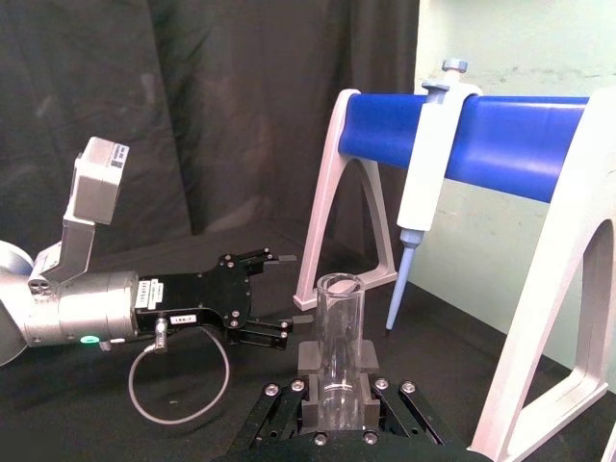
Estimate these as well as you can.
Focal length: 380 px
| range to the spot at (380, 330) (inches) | 18.3 |
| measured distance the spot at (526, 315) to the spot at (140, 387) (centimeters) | 35.8 |
